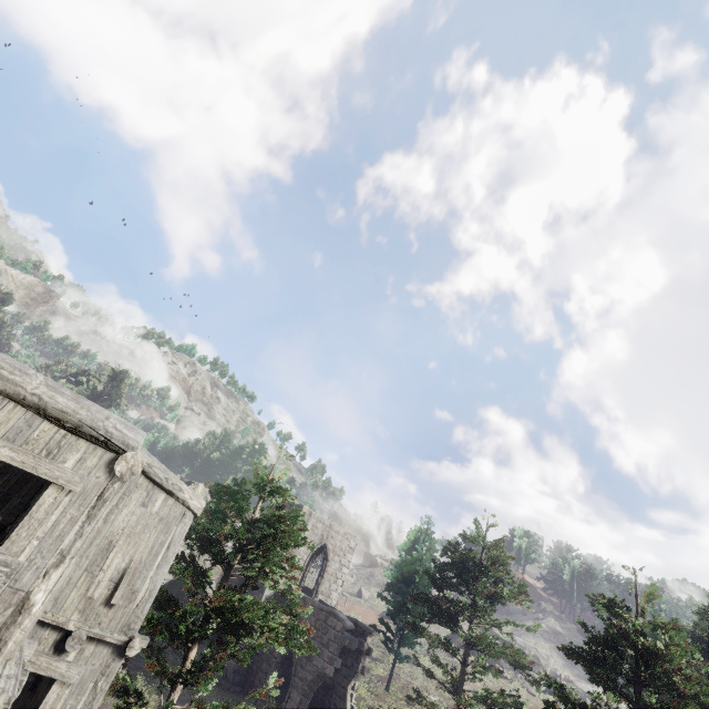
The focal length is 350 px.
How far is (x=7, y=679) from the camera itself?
4.05 meters

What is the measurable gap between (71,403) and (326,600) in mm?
24719

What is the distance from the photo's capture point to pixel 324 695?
1956 centimetres

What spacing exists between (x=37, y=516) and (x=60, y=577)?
0.89 m

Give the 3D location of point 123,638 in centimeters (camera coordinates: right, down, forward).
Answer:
(-448, 551, 688)

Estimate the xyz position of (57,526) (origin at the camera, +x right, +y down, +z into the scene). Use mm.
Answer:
(-4136, 2396, 4930)

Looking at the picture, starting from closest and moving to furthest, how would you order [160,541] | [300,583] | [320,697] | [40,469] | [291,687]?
[40,469], [160,541], [291,687], [320,697], [300,583]

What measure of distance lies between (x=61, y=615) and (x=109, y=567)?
0.90 m

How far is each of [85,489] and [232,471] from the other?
183ft

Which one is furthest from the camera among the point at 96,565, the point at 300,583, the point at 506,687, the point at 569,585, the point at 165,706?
the point at 569,585

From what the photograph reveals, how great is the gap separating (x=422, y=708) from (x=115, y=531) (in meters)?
25.8

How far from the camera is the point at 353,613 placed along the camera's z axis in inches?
1754

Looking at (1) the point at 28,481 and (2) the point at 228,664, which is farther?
(2) the point at 228,664

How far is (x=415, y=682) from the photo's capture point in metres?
26.2

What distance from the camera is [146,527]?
7.58m

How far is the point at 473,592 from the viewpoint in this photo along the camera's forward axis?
58.4 ft

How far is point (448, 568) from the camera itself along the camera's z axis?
18578 mm

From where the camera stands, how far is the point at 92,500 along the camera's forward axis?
17.3 ft

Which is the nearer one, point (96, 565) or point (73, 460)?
point (73, 460)

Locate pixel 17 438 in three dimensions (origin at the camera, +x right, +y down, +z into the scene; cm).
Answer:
(-464, 115, 488)

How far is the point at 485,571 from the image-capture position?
704 inches

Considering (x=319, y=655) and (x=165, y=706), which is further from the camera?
(x=319, y=655)

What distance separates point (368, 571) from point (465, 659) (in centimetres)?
6951
